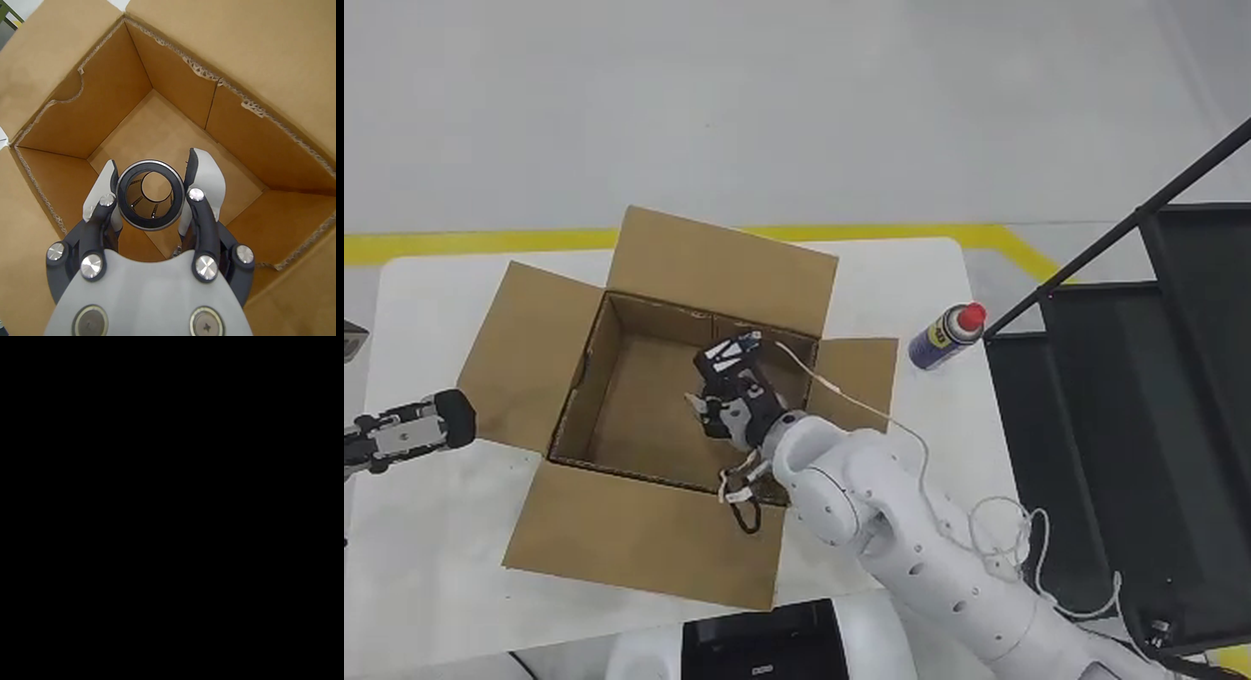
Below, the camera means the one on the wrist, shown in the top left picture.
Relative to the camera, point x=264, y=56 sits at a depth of 12.2 cm.
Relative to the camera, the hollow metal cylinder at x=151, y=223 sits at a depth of 10.0 cm.
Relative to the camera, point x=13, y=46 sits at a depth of 17.3 cm.
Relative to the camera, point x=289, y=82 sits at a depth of 11.8 cm.
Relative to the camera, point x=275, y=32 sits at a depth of 11.6 cm.
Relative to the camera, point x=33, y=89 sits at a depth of 17.5 cm.
